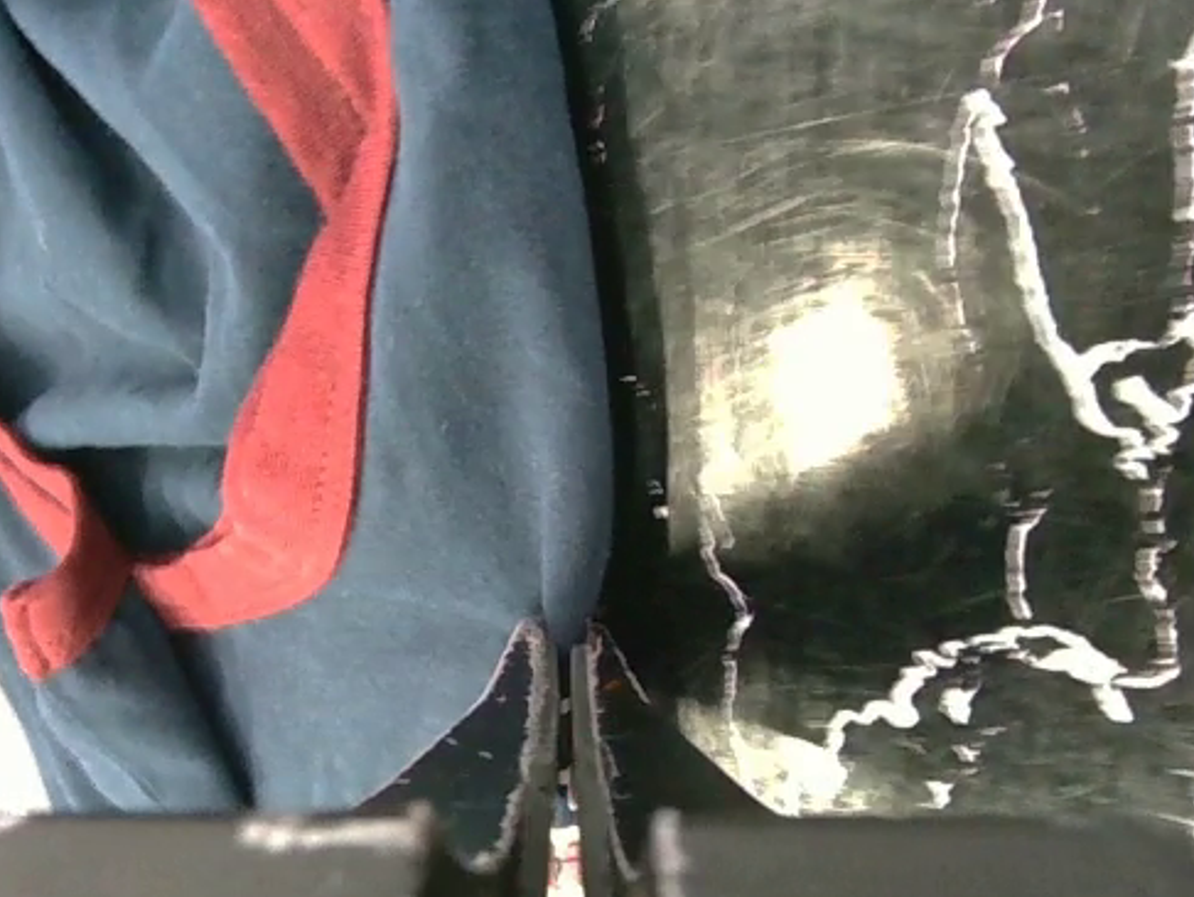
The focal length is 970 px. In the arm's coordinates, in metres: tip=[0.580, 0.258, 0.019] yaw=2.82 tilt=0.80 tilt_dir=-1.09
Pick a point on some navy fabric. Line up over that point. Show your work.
Navy fabric: pixel (72, 192)
Going straight down, the gripper lands at: (578, 629)
Error right in the image ≈ -0.106 m
Error up in the image ≈ 0.066 m
Image right, in the arm's axes = (cos(yaw), sin(yaw)) = (cos(2.82), sin(2.82)) = (-0.949, 0.316)
Image up, in the arm's axes = (-sin(yaw), cos(yaw)) = (-0.316, -0.949)
Move = error right * image right + error up * image up = -0.106 * (-0.949, 0.316) + 0.066 * (-0.316, -0.949) = (0.080, -0.096) m
Target = tip + move = (0.580, 0.258) + (0.080, -0.096) = (0.660, 0.162) m
Length of the move = sqrt(0.080^2 + (-0.096)^2) = 0.125 m
Lined up already (within 0.02 m)? 0.125 >= 0.02, so no
